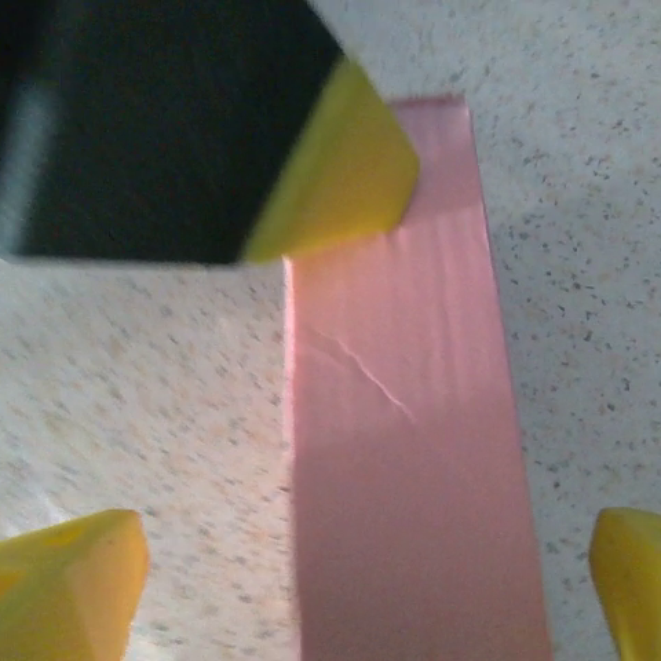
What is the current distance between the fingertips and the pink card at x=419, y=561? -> 0.01 metres
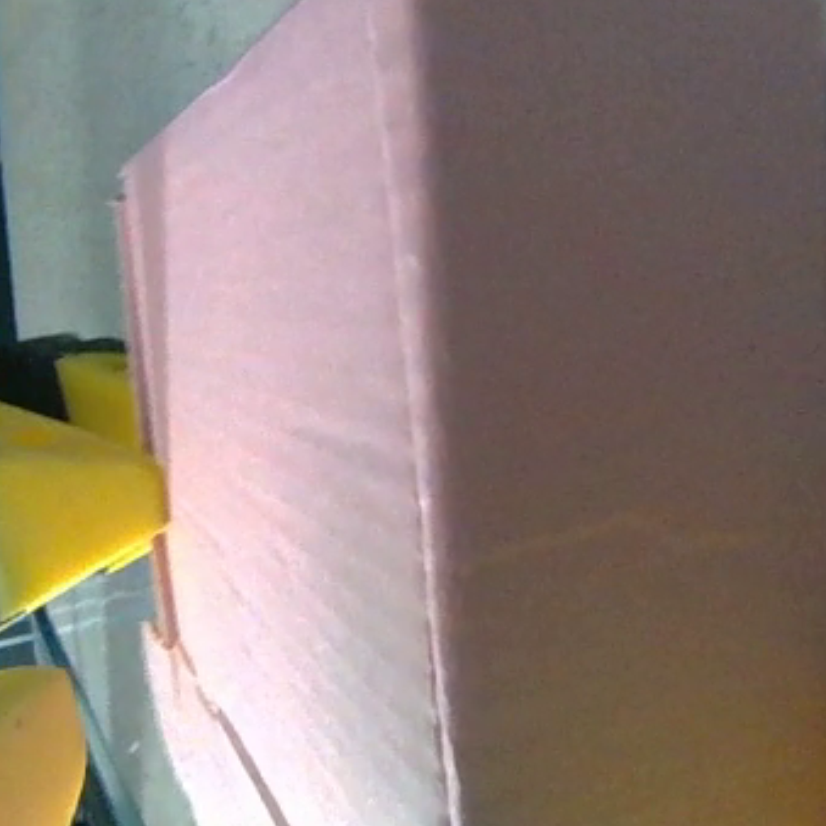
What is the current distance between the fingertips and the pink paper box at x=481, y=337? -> 0.04 metres
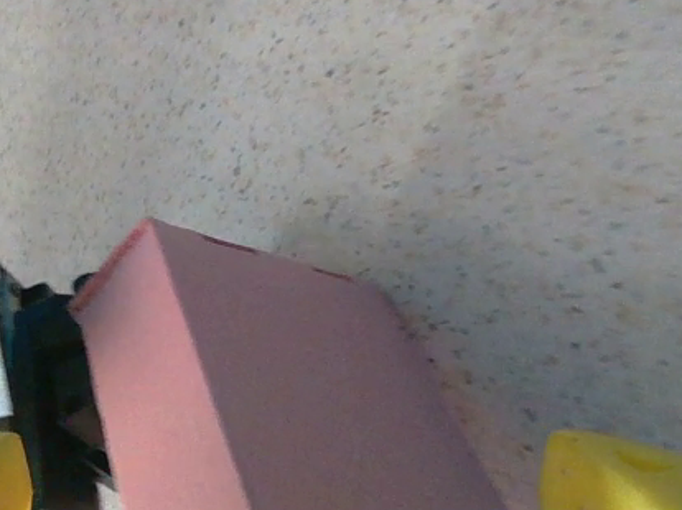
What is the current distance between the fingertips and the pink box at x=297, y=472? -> 0.05 metres
